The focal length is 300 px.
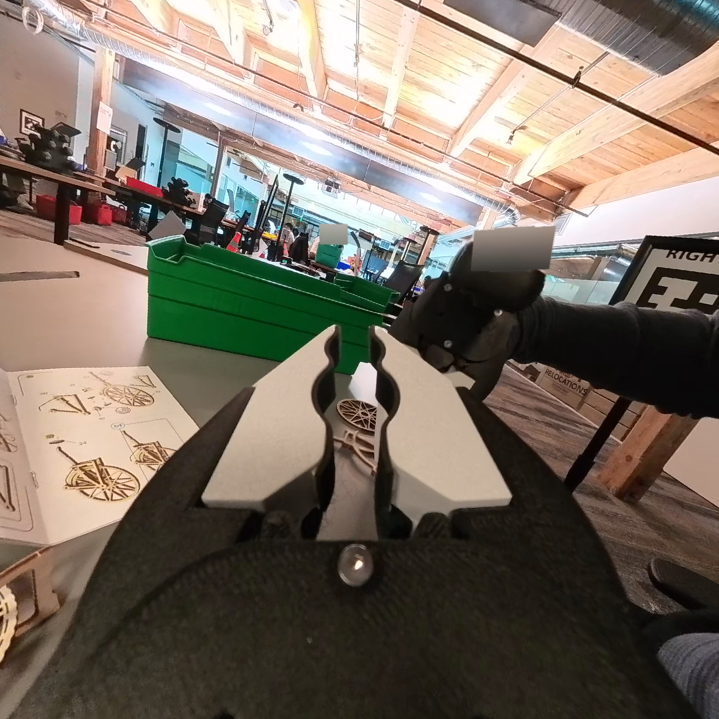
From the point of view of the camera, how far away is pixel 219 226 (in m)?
4.24

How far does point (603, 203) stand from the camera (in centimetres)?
457.9

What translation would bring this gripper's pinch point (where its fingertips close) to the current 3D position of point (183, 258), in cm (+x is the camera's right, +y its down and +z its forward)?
(-18.3, -9.0, 16.1)

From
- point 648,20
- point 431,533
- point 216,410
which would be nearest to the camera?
point 431,533

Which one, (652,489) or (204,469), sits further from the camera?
(652,489)

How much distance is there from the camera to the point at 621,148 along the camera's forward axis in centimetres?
388.9

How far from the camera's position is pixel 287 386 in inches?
3.77

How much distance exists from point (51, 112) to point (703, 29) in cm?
755.2

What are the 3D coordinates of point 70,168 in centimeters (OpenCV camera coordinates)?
(-236.3, -155.8, 246.4)

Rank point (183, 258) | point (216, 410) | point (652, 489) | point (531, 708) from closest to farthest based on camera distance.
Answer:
point (531, 708), point (216, 410), point (183, 258), point (652, 489)

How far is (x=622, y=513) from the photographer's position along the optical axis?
73.26 inches

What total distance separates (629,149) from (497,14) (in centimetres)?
328.7

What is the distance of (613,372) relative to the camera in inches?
11.70

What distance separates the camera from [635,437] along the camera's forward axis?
2058 mm

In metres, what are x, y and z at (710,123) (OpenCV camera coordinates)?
(3.538, -2.381, 3.037)

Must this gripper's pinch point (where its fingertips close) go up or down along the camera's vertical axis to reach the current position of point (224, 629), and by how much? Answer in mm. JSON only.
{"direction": "down", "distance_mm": 54}

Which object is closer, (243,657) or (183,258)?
(243,657)

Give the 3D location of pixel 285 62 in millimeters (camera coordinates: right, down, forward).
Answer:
(-1116, -4500, 4574)

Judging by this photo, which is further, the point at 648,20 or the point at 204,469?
the point at 648,20

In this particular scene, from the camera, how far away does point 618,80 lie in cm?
297.6

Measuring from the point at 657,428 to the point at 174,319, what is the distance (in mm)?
2694

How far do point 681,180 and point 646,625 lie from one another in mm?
5353

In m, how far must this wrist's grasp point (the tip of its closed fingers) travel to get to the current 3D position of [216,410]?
0.17

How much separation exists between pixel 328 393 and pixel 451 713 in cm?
7.7

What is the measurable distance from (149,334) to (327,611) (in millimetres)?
380

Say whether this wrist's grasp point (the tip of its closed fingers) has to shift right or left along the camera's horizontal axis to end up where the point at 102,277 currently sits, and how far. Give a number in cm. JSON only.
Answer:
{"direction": "left", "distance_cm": 41.0}

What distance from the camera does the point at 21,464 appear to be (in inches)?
6.09
